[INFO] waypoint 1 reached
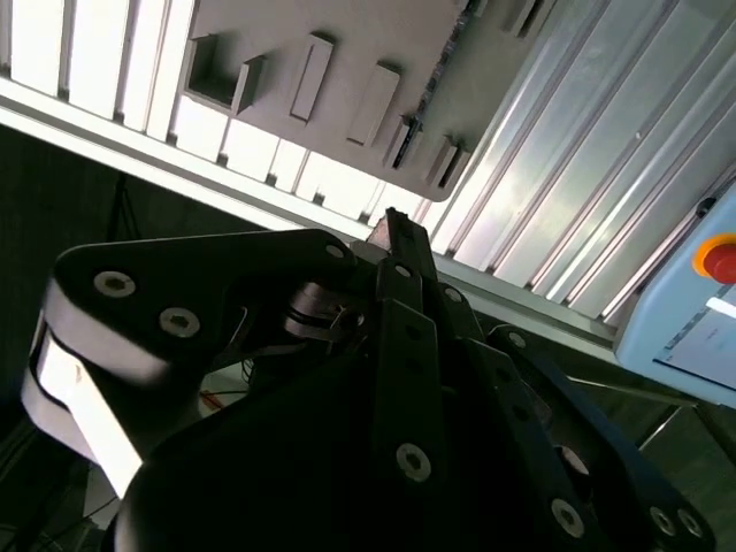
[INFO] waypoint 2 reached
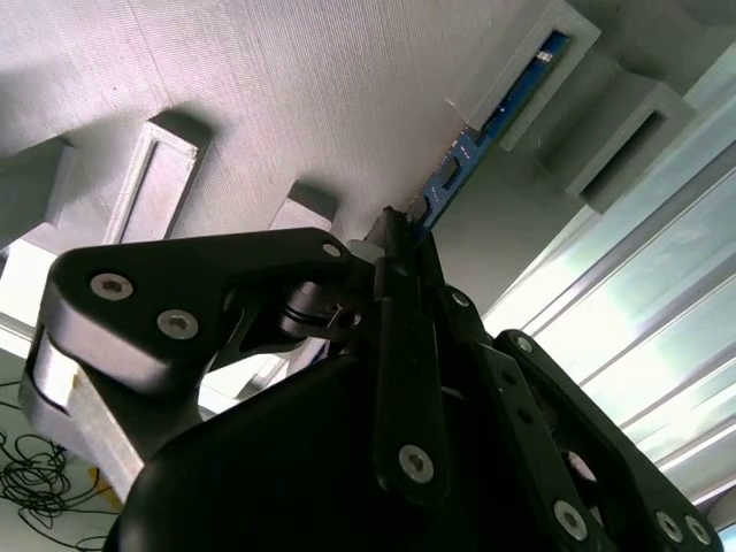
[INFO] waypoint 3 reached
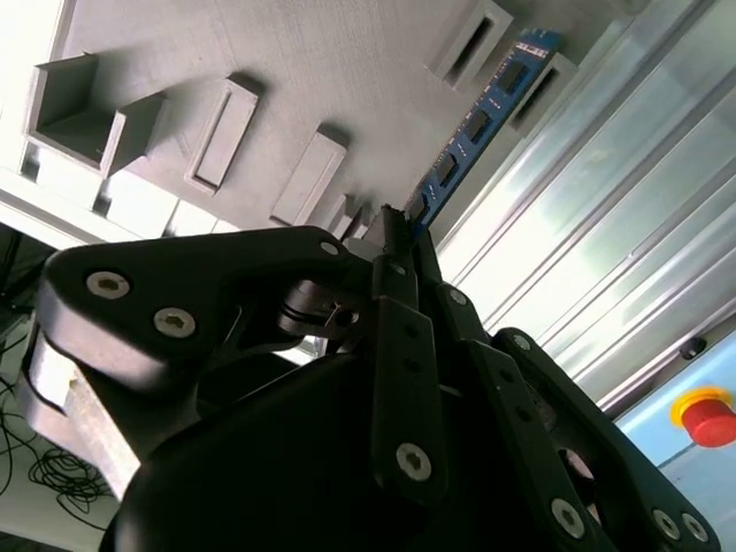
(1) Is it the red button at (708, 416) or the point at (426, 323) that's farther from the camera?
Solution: The red button at (708, 416)
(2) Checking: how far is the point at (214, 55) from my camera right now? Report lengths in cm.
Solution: ~21.0 cm
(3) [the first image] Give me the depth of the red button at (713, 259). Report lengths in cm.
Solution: ~33.1 cm
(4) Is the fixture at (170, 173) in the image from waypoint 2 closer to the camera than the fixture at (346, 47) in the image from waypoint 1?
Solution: Yes
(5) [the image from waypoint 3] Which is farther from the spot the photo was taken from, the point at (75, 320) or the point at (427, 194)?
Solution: The point at (427, 194)
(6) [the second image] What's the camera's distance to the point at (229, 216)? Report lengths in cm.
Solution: ~16.3 cm
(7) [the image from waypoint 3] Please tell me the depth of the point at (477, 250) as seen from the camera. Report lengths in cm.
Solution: ~26.8 cm
